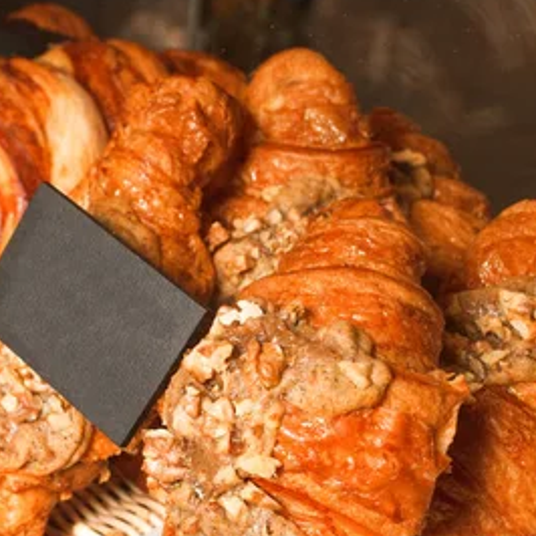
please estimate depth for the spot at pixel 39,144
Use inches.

about 24.8 in

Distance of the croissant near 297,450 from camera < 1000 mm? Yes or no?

yes

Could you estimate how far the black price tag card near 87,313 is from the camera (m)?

about 0.473 m

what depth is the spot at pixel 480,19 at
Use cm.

about 65.3 cm

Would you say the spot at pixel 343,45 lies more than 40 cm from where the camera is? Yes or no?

yes

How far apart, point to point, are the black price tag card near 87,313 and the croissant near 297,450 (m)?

about 0.079 m

